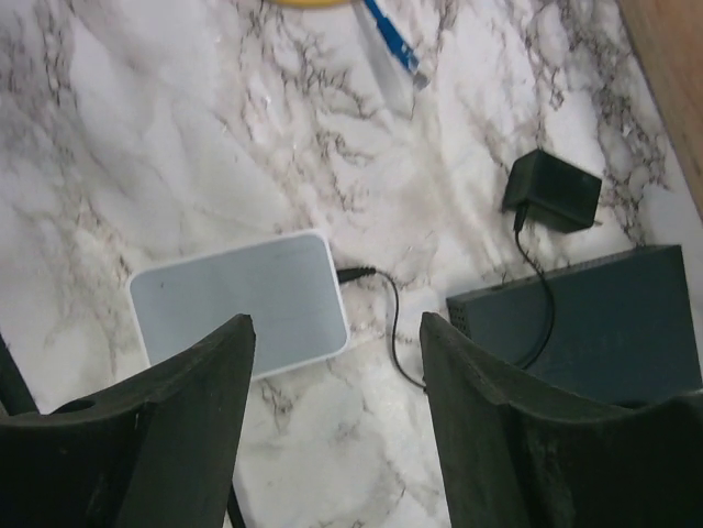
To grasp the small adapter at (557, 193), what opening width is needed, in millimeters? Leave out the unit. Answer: 38
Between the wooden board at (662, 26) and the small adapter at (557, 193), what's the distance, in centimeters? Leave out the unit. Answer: 14.9
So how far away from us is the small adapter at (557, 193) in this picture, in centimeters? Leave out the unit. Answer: 25.5
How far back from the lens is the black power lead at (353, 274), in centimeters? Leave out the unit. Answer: 24.2
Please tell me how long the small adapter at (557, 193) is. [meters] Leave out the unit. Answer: 0.054
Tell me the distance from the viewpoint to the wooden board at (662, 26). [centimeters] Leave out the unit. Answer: 28.6
